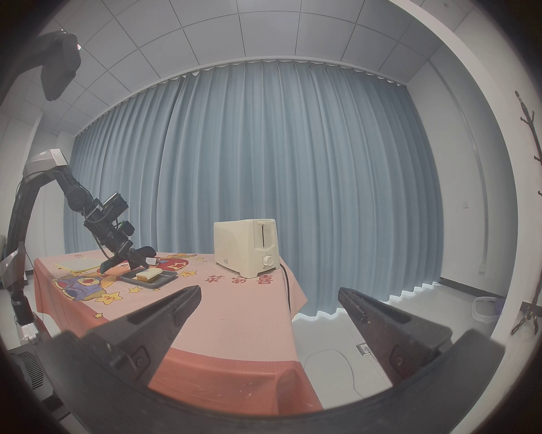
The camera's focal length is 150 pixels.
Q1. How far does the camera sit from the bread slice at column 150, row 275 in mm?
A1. 314mm.

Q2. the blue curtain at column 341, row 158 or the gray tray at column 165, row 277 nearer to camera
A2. The gray tray.

